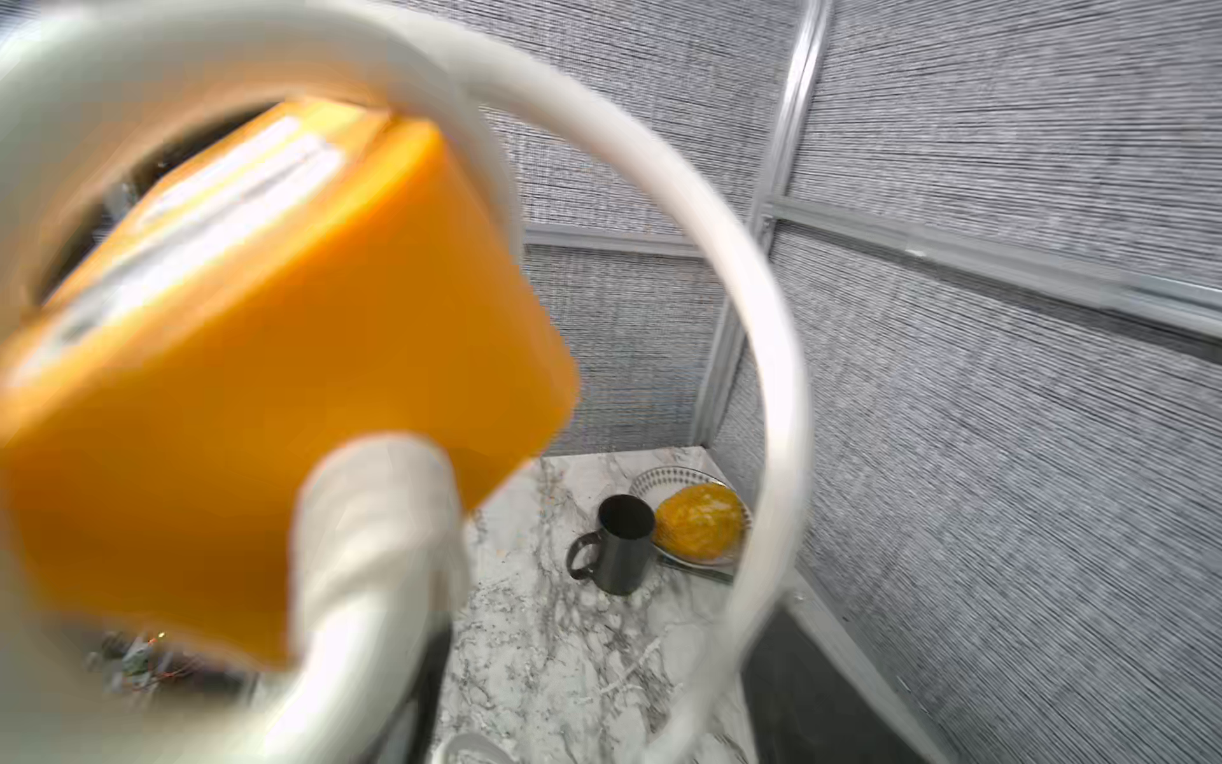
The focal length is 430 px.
**Question:** Is the width of the black mug small enough for fingers that open to 20 centimeters?
**Answer:** yes

**Question:** What displacement of the black mug located at (617, 568), in camera-frame left/right, up/down and forward/back, would make it coincide with the orange speckled fruit located at (697, 531)? Roughly is fine.
**Answer:** right by 12 centimeters / up by 2 centimeters / forward by 7 centimeters

